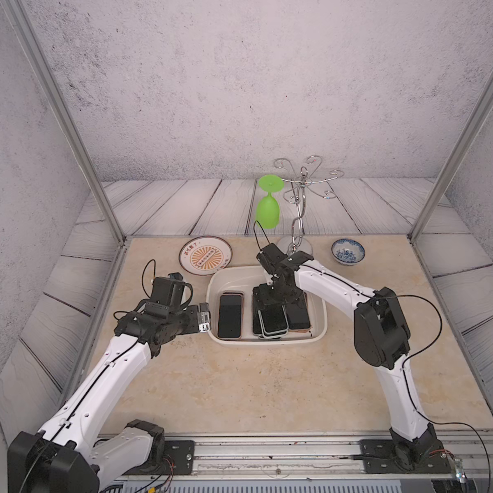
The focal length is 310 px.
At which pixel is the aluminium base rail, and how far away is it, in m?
(303, 457), 0.761 m
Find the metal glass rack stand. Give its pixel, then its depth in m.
(293, 242), 1.160 m
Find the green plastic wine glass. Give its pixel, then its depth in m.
(267, 216), 0.997 m
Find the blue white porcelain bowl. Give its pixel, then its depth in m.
(347, 252), 1.168 m
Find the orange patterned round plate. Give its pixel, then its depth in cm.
(203, 255), 117.6 cm
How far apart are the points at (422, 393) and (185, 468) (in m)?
0.645
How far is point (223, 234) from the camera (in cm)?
127.6
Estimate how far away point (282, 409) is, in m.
0.826
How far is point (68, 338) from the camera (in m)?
0.924
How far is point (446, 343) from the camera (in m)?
0.943
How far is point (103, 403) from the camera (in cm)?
44.8
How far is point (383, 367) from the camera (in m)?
0.585
